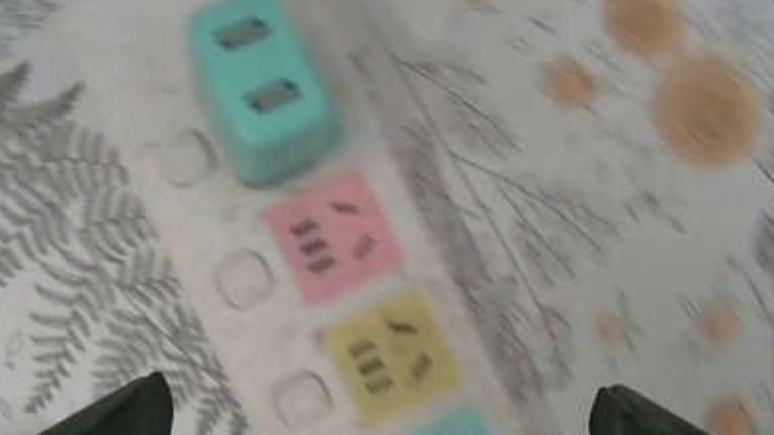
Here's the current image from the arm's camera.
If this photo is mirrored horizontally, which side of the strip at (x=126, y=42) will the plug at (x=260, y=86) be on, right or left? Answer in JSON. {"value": "left"}
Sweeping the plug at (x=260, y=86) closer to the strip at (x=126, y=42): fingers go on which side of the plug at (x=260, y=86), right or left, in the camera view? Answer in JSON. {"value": "right"}
